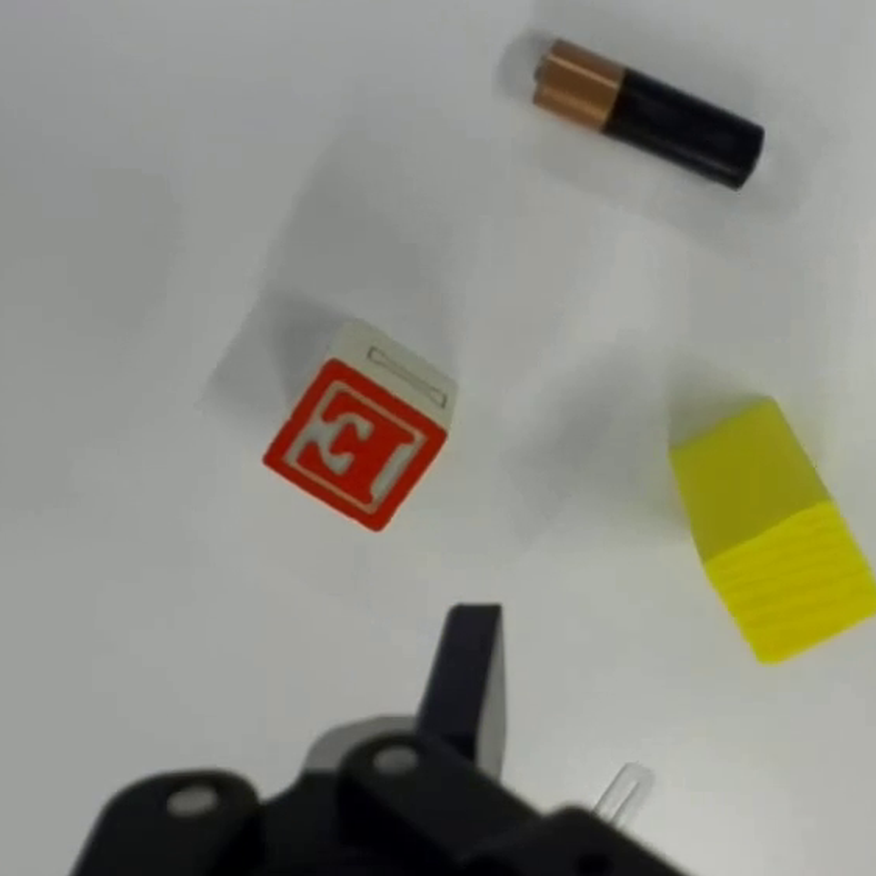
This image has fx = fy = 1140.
Input: Which horizontal direction does the lettered cube @ (357, 441) take toward the yellow block @ (781, 543) in this image, right or left?
(1) left
(2) right
Output: 2
Input: From the camera's view, compared with the battery, is the lettered cube @ (357, 441) right or left?
(1) left
(2) right
Output: 1
Input: which way does the yellow block @ (781, 543) move in the image to get to the battery, up or down?
(1) down
(2) up
Output: 2
Input: Compared with the lettered cube @ (357, 441), is the battery down or up in the picture?
(1) down
(2) up
Output: 2
